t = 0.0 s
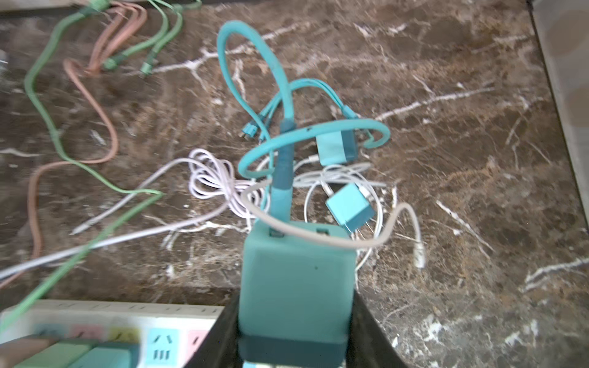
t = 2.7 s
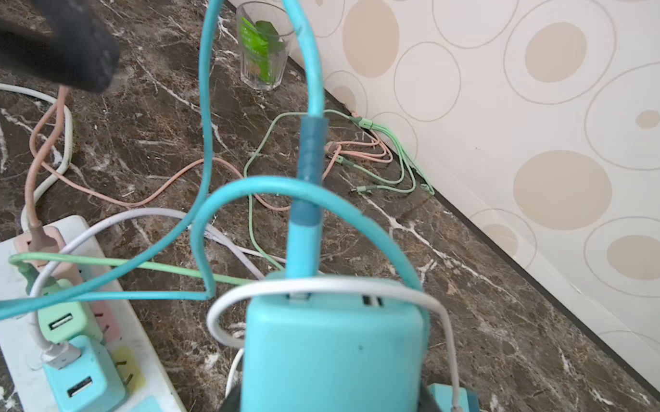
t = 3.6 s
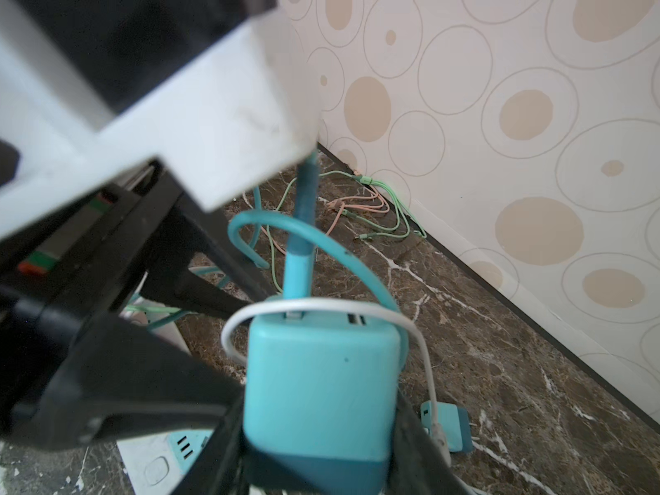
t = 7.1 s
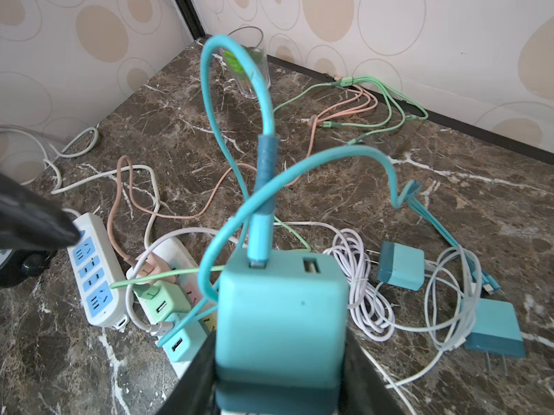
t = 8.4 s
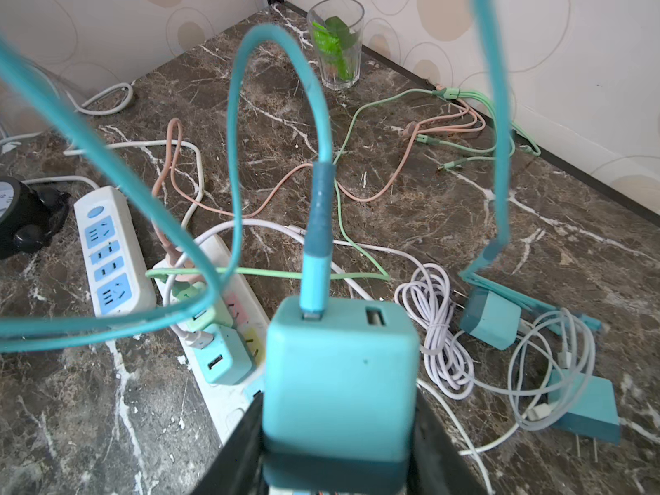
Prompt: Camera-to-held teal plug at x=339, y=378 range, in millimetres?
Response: 70 millimetres.

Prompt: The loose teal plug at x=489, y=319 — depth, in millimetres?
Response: 255 millimetres.

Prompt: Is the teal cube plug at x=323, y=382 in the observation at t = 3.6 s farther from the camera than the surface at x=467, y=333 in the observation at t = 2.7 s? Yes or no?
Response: No.

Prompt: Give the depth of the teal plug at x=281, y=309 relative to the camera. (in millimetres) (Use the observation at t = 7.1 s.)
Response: 70 millimetres.

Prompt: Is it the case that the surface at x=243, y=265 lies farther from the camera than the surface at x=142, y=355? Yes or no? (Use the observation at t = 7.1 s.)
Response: No.

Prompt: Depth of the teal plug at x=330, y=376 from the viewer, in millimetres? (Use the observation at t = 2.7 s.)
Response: 69 millimetres.

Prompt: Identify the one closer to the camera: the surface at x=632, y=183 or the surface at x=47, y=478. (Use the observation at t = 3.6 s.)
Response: The surface at x=47, y=478.

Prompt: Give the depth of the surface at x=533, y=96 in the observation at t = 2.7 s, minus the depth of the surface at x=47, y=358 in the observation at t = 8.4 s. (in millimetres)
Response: 83 millimetres.

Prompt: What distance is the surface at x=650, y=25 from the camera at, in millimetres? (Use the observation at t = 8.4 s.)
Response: 260 millimetres.

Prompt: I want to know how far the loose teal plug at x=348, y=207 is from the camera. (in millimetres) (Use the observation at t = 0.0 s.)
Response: 240 millimetres.

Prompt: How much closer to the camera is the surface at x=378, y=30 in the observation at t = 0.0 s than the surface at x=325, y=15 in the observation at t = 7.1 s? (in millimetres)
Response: 112 millimetres.

